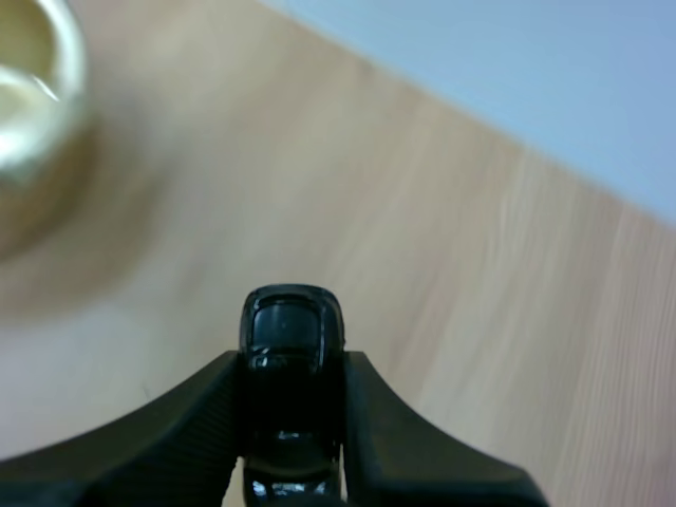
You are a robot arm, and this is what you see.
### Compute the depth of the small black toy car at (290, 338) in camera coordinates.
It's 10.8 cm away.

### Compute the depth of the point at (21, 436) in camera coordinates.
It's 18.2 cm away.

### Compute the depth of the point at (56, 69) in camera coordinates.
It's 17.4 cm away.

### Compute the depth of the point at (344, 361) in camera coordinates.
It's 11.2 cm away.

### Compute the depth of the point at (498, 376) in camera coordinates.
It's 23.3 cm away.

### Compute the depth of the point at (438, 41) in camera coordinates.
It's 28.1 cm away.

